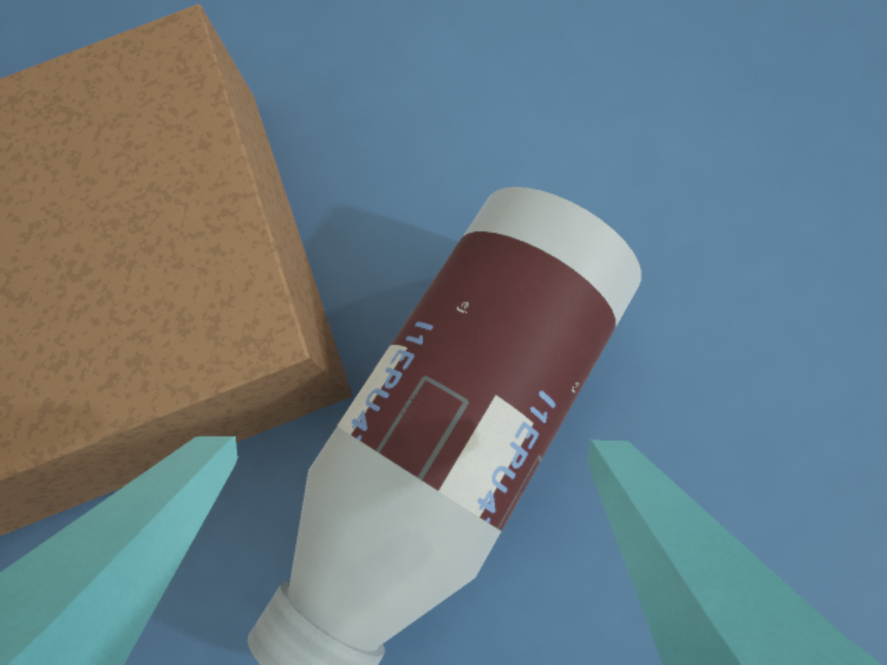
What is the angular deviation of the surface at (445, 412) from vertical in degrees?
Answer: 85
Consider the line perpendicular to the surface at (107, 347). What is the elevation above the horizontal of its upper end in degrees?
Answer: 90
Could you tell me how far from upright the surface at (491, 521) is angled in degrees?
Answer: 26
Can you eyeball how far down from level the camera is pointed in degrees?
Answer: 70
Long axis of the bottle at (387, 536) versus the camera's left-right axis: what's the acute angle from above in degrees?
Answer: 58
